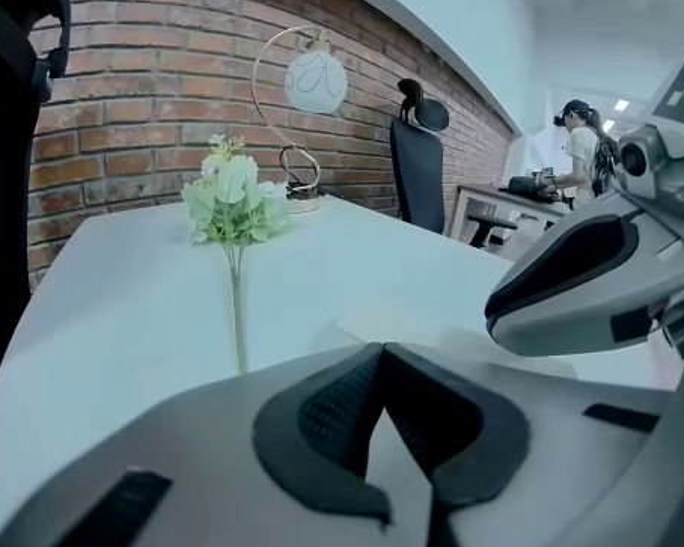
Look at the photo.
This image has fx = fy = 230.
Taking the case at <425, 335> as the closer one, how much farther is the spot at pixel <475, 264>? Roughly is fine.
119 mm
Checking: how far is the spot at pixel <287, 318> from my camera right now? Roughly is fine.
200 mm
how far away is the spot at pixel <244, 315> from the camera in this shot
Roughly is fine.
199 mm
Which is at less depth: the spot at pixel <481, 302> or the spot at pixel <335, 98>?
The spot at pixel <481, 302>
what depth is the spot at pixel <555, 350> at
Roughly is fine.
75 mm
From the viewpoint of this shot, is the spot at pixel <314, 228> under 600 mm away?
Yes
